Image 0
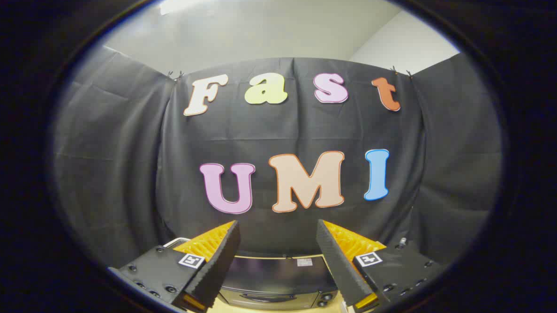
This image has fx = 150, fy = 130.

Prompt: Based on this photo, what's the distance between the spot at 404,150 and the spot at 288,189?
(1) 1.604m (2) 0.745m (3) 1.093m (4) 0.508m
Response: 2

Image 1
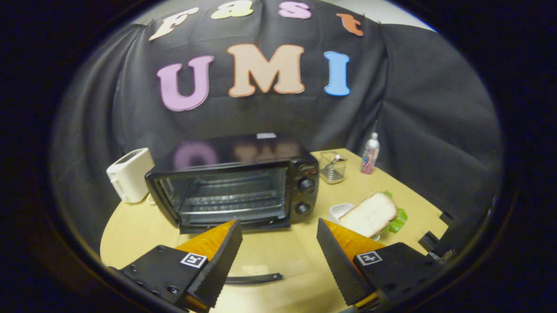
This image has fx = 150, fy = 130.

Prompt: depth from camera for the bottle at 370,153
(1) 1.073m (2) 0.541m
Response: 2

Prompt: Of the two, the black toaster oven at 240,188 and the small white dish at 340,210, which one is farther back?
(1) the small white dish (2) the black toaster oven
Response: 2

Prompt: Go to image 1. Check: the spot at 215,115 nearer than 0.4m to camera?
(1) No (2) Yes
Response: 1

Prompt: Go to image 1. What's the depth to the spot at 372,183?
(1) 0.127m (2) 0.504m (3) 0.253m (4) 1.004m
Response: 2

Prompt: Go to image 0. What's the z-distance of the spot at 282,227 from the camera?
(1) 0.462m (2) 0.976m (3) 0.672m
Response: 3

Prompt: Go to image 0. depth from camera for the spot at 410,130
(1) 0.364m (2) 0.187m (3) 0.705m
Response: 3

